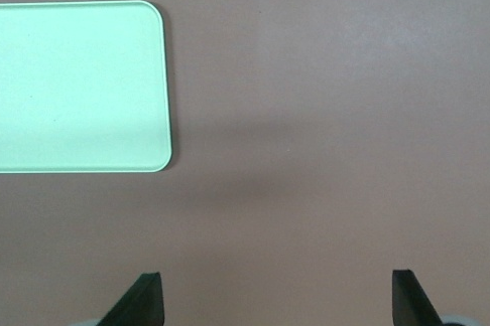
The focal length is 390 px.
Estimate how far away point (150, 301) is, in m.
0.138
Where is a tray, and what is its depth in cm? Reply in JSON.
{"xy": [74, 73], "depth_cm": 60.7}
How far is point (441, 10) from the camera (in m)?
0.573
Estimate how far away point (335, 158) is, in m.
0.618
